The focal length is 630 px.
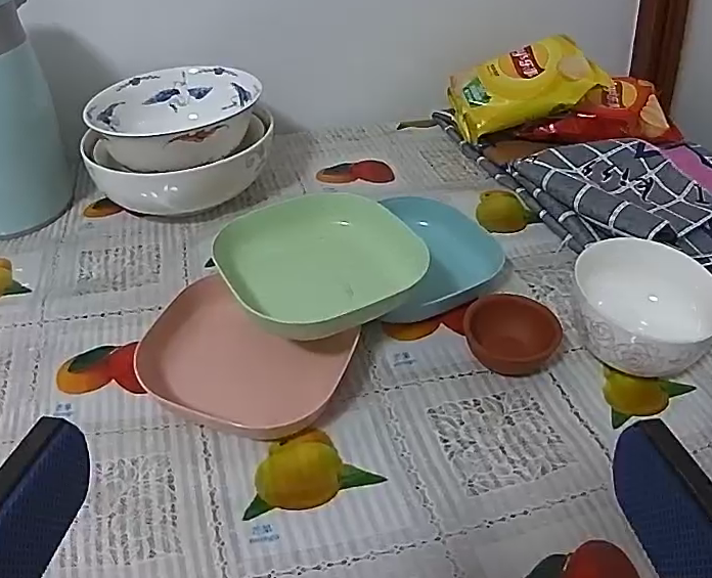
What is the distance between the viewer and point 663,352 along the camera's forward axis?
0.383m

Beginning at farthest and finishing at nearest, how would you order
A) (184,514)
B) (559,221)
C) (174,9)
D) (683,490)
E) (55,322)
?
(174,9) > (559,221) > (55,322) > (184,514) > (683,490)

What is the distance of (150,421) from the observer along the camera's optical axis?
15.55 inches

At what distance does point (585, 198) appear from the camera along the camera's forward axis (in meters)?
0.529

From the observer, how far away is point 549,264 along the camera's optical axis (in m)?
0.534

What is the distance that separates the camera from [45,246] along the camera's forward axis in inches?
21.44

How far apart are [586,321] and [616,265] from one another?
81mm

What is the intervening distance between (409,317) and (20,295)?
12.91 inches

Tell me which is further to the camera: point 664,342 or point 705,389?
point 705,389

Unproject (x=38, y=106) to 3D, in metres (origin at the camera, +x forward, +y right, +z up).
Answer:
(0.533, -0.306, 0.171)

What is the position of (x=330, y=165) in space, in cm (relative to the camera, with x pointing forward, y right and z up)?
(67.4, -2.7, 13.4)

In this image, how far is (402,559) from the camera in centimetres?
32.4

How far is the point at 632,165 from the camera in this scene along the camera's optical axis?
1.962ft

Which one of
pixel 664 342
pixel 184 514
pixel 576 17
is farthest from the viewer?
pixel 576 17

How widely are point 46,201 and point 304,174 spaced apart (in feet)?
0.886

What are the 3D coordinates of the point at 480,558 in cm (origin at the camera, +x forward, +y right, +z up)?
(32.3, 6.9, -15.0)

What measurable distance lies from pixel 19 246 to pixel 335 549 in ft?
1.378

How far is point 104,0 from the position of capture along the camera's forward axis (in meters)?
0.587

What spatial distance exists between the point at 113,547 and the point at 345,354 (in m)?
0.199

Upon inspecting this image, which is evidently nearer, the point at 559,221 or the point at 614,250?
the point at 614,250

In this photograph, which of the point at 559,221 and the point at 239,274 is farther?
the point at 559,221

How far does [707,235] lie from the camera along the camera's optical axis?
1.771 feet

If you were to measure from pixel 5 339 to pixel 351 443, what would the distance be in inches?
11.25
